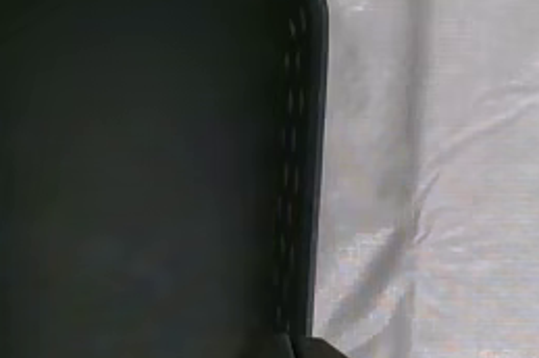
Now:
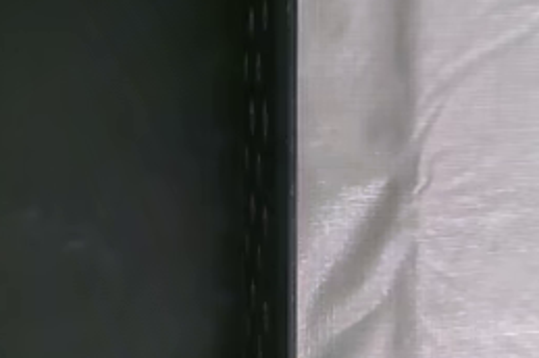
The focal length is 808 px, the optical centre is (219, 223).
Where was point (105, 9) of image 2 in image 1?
[173, 80]
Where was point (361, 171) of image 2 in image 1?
[372, 221]
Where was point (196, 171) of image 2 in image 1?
[238, 213]
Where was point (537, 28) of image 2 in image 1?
[522, 113]
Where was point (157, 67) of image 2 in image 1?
[211, 128]
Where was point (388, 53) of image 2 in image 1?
[398, 127]
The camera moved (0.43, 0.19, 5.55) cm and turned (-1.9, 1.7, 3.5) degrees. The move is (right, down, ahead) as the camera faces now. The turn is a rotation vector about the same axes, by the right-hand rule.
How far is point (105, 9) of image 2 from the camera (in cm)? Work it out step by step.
Same point in image 1: (173, 80)
Lens distortion: small
Without the rotation = (173, 80) rotated by (1.9, -1.7, -3.5) degrees = (139, 56)
Shift in y = 56 - 9 = 47 px
Pixels from centre = 56 - 223 = -167 px
Depth = (focal length × move down - pixels from centre × move ahead) / shift = (808 × 0.19 - (-167) × 5.55) / 47 = (153.52 - (-926.85)) / 47 = 1080.37 / 47 = 23.0 cm
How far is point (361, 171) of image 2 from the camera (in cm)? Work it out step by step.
Same point in image 1: (372, 221)
Lens distortion: small
Without the rotation = (372, 221) rotated by (1.9, -1.7, -3.5) degrees = (346, 186)
Shift in x = 346 - 361 = -15 px
Pixels from centre = 346 - 219 = 127 px
Depth = (focal length × move right - pixels from centre × move ahead) / shift = (808 × 0.43 - 127 × 5.55) / (-15) = (347.44 - 704.85) / (-15) = -357.41 / (-15) = 23.8 cm
